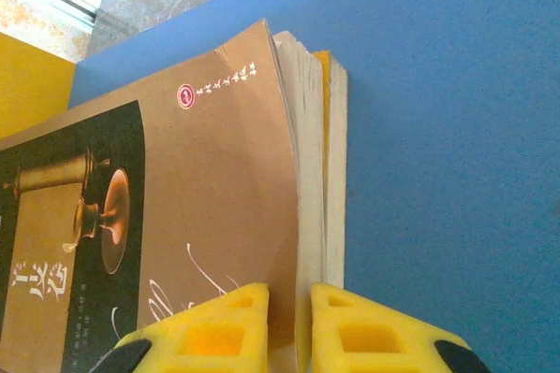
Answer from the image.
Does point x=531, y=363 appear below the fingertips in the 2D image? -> Yes.
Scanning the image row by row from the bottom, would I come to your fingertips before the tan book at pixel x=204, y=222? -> Yes.
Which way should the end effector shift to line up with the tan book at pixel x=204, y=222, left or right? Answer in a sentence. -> To center on the tan book at pixel x=204, y=222, the arm must translate left.
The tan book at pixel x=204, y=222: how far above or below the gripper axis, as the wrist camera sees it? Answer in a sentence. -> In end-effector coordinates, the vertical delta from the gripper's pointing axis to the tan book at pixel x=204, y=222 is 0.012 meters up.
